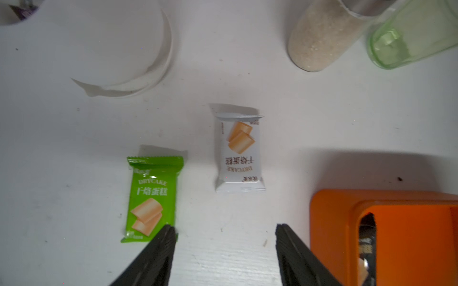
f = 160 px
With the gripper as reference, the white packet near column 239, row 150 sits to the right.
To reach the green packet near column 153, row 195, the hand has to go left.
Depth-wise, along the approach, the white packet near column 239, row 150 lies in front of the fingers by 9 centimetres.
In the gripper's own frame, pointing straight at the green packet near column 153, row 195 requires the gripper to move down.
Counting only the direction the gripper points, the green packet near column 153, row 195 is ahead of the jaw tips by 6 centimetres.
